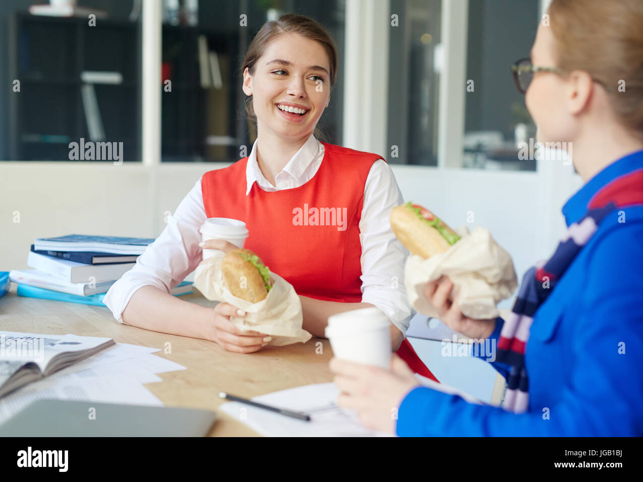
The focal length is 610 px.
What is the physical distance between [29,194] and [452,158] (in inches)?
86.1

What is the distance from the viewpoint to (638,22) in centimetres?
82

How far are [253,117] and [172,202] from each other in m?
1.48

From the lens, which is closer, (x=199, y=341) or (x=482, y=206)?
(x=199, y=341)

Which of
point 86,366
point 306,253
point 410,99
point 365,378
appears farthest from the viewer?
point 410,99

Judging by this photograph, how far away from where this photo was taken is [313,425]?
0.89 meters

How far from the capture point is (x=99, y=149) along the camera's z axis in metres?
4.54

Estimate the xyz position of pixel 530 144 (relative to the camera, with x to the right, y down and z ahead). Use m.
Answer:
(0.93, -0.43, 2.73)

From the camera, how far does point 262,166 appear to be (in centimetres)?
176

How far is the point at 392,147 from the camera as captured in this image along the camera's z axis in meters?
3.85

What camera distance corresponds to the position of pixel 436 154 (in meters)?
3.44

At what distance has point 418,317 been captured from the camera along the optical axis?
1670mm

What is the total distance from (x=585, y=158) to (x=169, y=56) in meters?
4.81

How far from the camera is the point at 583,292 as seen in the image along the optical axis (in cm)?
78

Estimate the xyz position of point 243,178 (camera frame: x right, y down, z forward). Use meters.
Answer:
(-0.22, -0.18, 1.73)

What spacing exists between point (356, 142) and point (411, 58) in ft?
2.00

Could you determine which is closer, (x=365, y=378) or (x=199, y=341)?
(x=365, y=378)

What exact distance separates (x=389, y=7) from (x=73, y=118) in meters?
2.91

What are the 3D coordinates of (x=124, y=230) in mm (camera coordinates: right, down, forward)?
(-1045, -57, 3245)

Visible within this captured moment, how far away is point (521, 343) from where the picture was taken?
3.05ft

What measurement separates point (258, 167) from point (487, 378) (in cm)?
177

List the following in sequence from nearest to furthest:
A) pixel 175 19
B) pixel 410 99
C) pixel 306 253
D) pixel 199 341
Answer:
pixel 199 341, pixel 306 253, pixel 410 99, pixel 175 19
